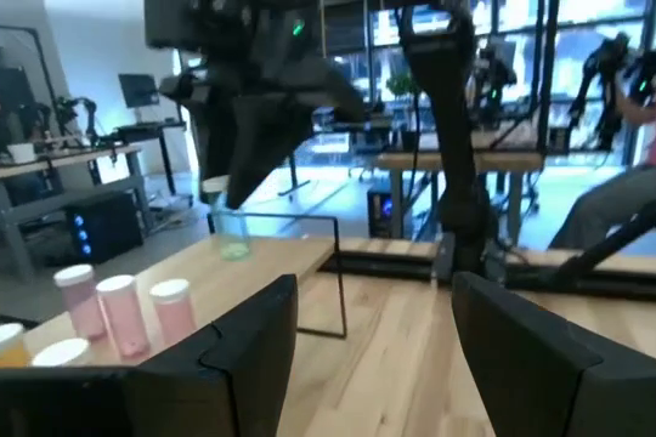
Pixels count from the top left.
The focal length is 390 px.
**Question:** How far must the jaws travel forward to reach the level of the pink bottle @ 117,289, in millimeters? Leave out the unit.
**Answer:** 162

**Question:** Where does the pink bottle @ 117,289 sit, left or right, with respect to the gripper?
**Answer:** left

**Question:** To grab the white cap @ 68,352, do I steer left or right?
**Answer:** left

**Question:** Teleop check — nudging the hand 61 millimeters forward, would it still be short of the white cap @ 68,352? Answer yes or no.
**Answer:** yes

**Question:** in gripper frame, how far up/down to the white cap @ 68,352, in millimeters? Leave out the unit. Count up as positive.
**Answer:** -88

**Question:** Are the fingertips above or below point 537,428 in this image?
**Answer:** above

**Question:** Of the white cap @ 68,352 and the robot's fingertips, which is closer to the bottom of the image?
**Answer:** the white cap @ 68,352

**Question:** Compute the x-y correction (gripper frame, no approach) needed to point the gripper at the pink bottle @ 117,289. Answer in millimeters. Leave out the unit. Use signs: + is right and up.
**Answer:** -177, -93

